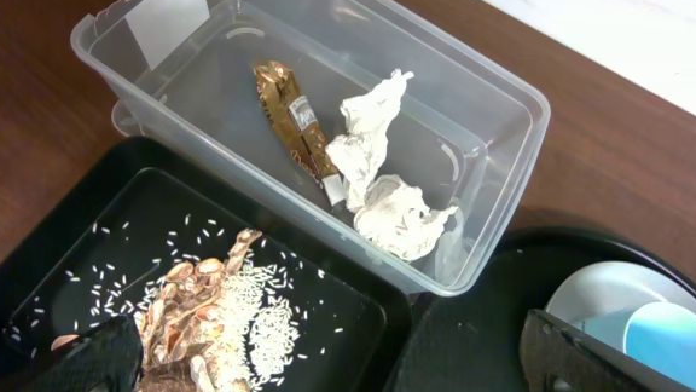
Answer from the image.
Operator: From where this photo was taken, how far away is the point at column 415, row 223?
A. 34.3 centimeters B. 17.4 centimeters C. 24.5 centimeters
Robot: A
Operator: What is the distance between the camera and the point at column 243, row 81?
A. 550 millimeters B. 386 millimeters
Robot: B
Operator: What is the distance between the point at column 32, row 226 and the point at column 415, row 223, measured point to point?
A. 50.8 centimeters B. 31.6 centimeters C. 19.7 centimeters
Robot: B
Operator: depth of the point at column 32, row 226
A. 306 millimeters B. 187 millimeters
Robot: A
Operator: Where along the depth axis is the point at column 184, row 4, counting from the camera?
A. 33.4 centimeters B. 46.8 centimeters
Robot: A
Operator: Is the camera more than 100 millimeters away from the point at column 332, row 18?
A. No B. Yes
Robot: B
